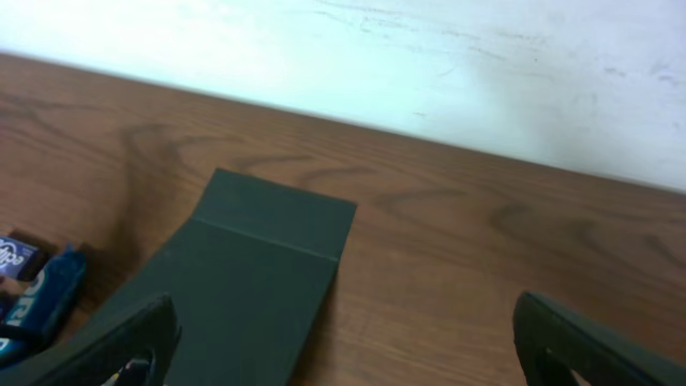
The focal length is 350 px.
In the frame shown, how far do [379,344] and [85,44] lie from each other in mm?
637

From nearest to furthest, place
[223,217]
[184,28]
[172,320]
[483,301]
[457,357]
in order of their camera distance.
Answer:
[172,320] → [457,357] → [483,301] → [223,217] → [184,28]

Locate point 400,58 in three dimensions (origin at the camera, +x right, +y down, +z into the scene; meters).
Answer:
(0.070, -0.154, 0.401)

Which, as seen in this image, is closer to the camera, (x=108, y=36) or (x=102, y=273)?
(x=102, y=273)

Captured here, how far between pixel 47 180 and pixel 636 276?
75.2 cm

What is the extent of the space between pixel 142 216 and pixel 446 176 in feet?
1.305

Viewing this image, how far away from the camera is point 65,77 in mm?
590

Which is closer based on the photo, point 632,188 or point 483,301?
point 483,301

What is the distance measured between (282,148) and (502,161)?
0.292 m

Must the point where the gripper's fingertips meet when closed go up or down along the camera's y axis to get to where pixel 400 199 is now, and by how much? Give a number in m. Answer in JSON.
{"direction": "up", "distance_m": 0.024}

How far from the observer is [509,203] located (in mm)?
421

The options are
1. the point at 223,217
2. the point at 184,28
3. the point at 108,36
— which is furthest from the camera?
the point at 108,36

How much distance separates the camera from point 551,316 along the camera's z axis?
0.078 meters

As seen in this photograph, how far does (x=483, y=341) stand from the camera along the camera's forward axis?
0.353m

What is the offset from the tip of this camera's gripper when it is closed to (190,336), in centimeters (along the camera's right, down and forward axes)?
(-13.7, 9.8, 22.3)

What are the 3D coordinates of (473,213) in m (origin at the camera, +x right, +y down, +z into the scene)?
(0.161, 0.027, 0.418)

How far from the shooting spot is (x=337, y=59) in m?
0.430

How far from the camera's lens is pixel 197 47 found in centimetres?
48.7

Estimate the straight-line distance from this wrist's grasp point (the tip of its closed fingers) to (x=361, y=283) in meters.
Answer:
0.304

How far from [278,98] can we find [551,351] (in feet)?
1.630

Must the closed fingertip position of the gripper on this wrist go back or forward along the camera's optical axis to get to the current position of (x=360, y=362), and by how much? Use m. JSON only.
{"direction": "forward", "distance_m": 0.258}

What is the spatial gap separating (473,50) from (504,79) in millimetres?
50

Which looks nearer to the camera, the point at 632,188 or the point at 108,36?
the point at 632,188

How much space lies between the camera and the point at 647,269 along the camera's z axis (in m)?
0.372

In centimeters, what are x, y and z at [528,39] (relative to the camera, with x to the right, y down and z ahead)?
(18.4, -14.8, 33.6)

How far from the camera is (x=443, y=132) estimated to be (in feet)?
1.544

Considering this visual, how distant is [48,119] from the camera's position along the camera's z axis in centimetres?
54.6
